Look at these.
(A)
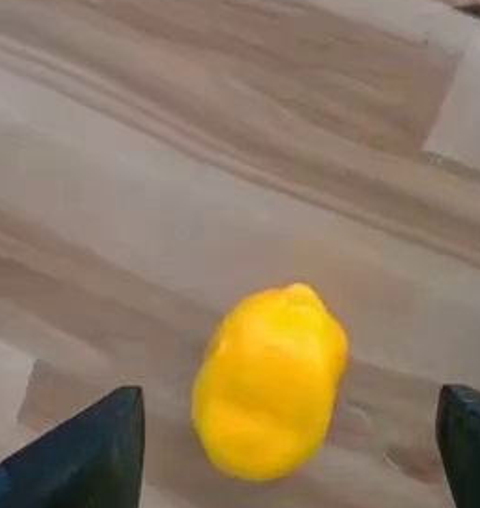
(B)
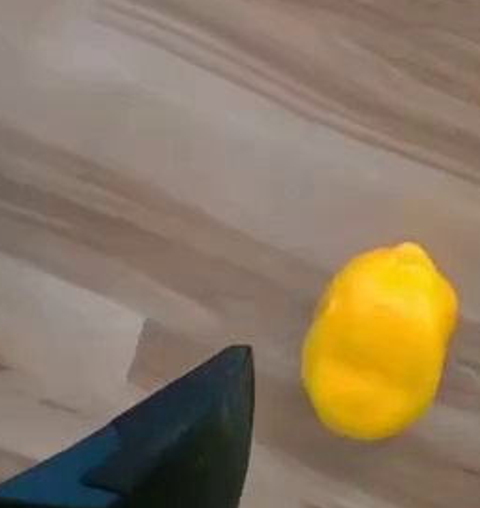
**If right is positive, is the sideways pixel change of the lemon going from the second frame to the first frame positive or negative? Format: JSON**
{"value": "negative"}

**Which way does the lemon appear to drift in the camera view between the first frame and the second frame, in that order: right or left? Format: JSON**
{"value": "right"}

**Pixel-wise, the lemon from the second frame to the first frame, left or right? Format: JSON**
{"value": "left"}

